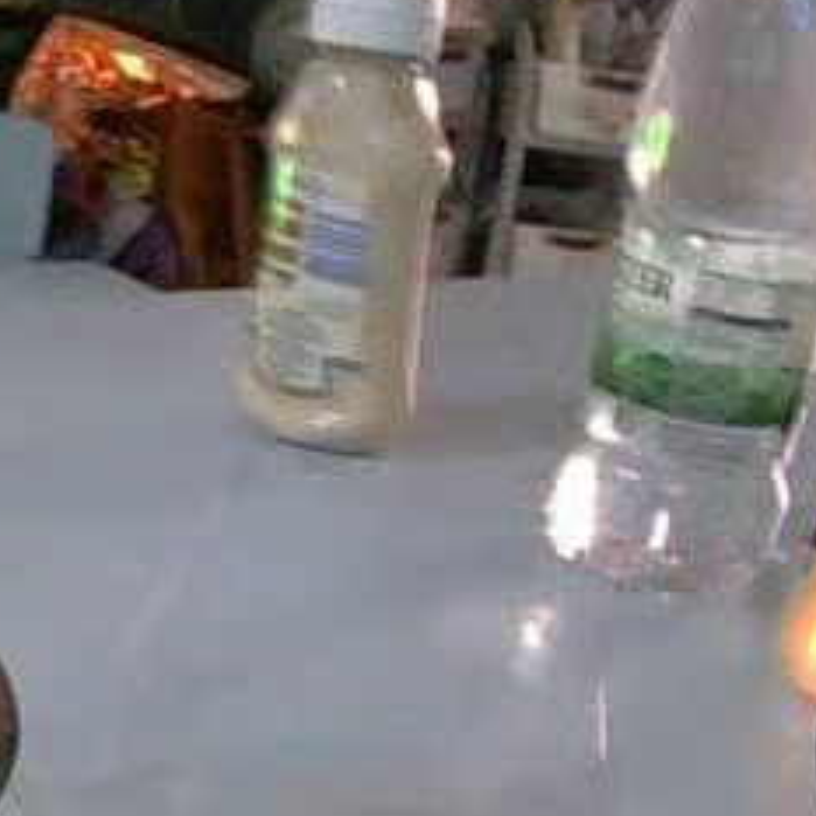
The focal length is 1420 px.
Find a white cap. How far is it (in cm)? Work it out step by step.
Location: (372, 15)
Endpoints: (309, 3), (443, 26)
Apparent size = √((443 − 309)² + (26 − 3)²) = 136 px
Real size ≈ 3.8 cm
Depth = focal length × real size / apparent size = 1420 × 3.8 / 136 = 39.7 cm
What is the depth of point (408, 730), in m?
0.291
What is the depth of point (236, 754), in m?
0.275
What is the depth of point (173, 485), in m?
0.396
